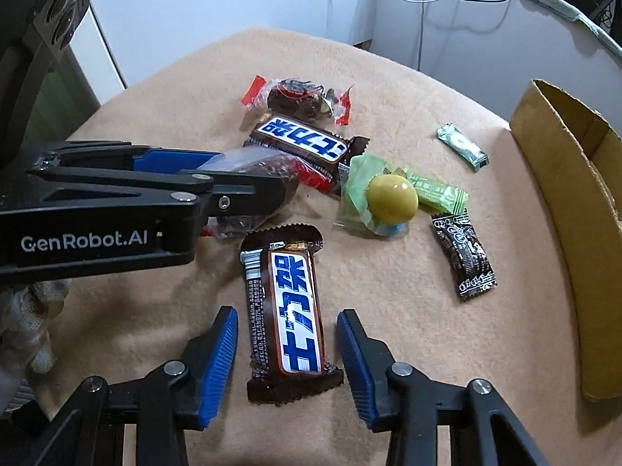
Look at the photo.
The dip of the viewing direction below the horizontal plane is 59°.
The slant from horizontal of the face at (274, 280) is 4°.
